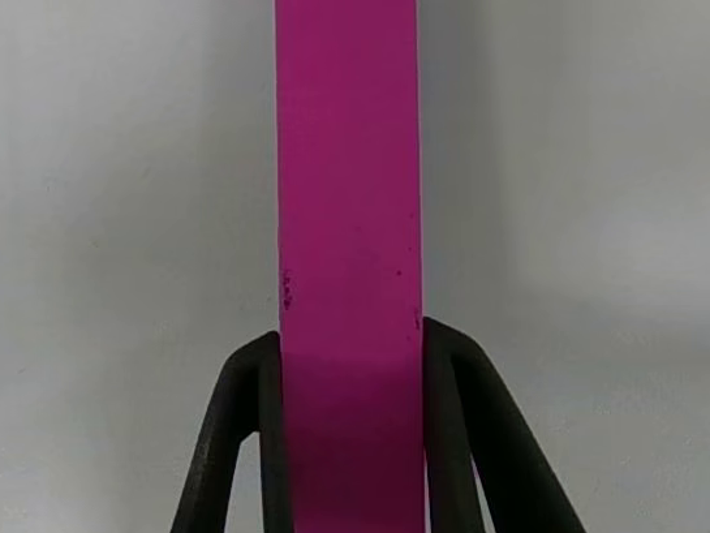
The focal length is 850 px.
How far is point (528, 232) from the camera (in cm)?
13.1
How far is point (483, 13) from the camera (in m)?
0.128
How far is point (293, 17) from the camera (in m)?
0.113
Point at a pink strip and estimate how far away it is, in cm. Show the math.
Position in the image: (349, 153)
Opposite edges: (282, 340), (421, 338)
Apparent size = sqrt((421 - 282)^2 + (340 - 338)^2) = 139 px
Real size ≈ 1.9 cm
Distance = focal length * real size / apparent size = 850 * 1.9 / 139 = 11.6 cm
